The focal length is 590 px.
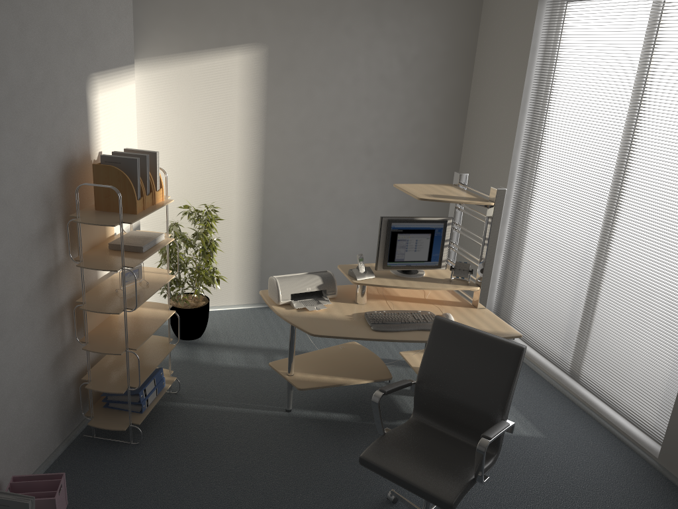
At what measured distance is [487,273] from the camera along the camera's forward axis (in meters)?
3.94

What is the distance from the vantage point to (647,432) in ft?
12.6

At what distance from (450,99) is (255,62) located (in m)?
1.85

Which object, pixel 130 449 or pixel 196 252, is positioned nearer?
pixel 130 449

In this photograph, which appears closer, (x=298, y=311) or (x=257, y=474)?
(x=257, y=474)

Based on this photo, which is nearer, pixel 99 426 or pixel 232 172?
pixel 99 426

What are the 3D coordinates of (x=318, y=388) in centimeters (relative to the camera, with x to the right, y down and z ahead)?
(-13, 85, 376)

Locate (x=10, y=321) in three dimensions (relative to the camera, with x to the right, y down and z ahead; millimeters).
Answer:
(-1596, 326, 2850)

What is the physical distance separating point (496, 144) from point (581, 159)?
0.99m

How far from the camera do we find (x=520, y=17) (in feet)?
15.7

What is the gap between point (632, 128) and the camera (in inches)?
151

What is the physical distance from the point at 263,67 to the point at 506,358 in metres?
3.20

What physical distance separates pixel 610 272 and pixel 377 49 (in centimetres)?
266

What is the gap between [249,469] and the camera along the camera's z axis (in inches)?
133

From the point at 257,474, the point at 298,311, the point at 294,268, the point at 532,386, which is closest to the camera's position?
the point at 257,474

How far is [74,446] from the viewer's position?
3461 mm

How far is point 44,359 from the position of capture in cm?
317

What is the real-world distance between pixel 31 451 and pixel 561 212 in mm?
3877

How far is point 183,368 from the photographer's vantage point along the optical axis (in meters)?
4.37

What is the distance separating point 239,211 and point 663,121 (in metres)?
3.31

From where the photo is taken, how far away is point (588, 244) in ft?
14.0

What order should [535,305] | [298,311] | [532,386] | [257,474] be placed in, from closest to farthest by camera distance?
1. [257,474]
2. [298,311]
3. [532,386]
4. [535,305]

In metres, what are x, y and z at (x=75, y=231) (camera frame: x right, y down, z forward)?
(-1.49, -0.13, 3.33)
